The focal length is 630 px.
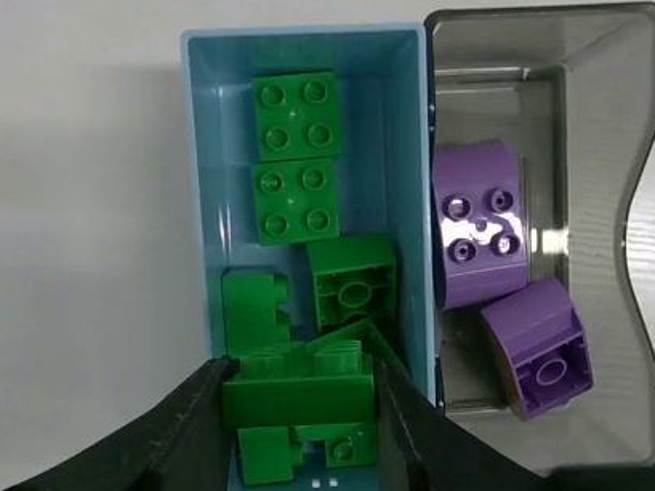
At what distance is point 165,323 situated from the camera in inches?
10.52

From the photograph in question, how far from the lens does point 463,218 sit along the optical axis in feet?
0.743

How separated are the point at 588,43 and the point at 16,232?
23.8 cm

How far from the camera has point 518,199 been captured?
0.230m

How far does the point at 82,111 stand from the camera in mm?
262

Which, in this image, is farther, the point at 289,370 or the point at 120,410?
the point at 120,410

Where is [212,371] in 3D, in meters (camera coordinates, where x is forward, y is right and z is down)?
(0.131, -0.024, 0.027)

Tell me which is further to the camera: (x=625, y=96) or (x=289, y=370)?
(x=625, y=96)

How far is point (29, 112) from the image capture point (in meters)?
0.261

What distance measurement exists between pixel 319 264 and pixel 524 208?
0.098 m

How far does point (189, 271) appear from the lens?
0.267 m

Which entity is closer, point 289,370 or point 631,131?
point 289,370

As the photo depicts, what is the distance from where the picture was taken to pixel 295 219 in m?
0.245

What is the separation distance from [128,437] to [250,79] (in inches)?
7.09

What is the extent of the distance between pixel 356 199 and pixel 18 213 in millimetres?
141

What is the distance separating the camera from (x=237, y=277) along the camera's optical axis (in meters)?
0.234

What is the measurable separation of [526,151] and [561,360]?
0.091 metres

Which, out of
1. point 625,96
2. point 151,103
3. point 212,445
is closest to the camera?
point 212,445

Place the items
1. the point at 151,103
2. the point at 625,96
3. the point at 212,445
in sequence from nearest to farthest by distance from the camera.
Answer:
1. the point at 212,445
2. the point at 625,96
3. the point at 151,103

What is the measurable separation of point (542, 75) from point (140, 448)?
0.777ft

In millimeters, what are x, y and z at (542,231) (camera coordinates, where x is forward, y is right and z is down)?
(274, 94, -6)

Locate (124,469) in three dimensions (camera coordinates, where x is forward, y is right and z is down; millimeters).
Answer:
(80, -27, 29)

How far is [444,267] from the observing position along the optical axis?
0.756 feet
